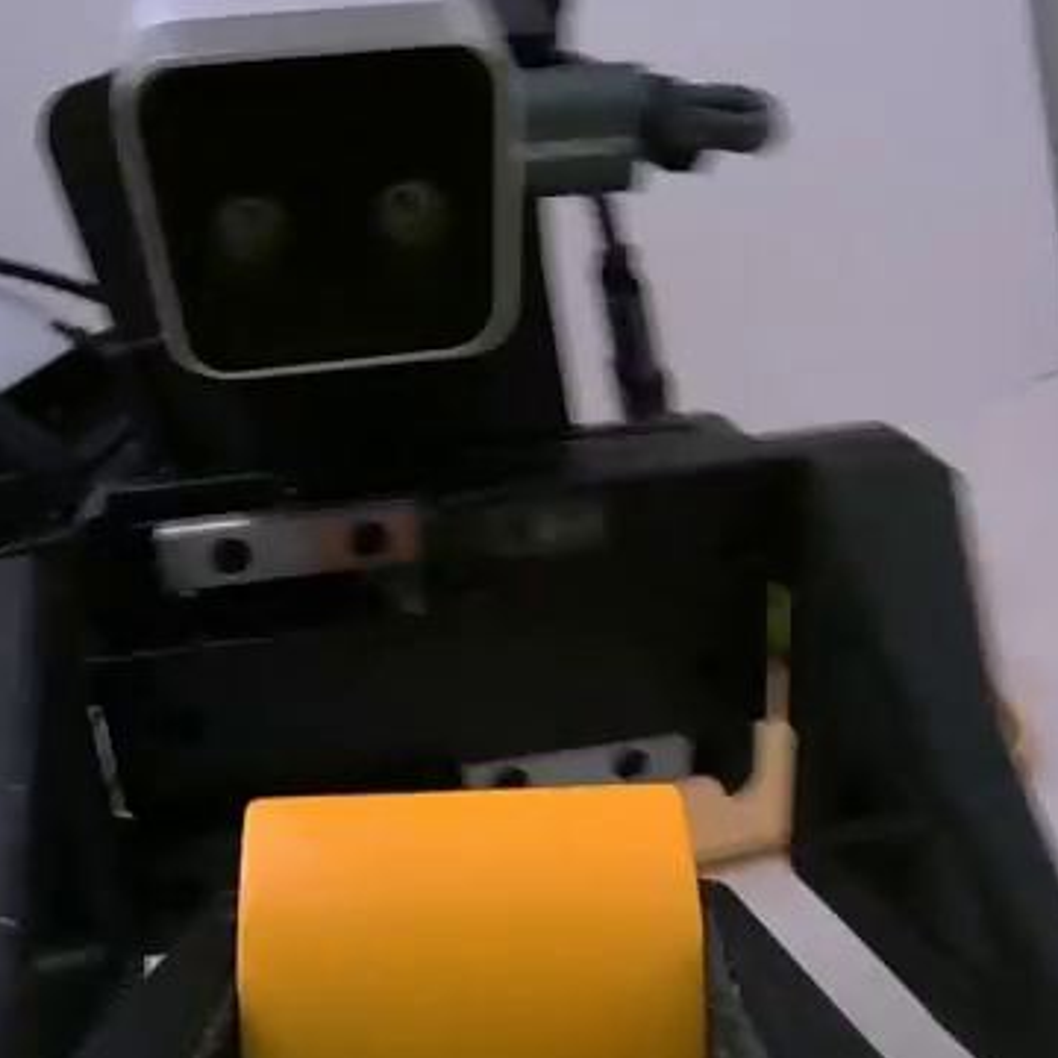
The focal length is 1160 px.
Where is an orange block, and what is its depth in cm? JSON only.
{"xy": [468, 971], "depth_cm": 7.8}
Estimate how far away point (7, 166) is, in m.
0.749
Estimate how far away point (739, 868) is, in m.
0.484
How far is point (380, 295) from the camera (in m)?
0.128
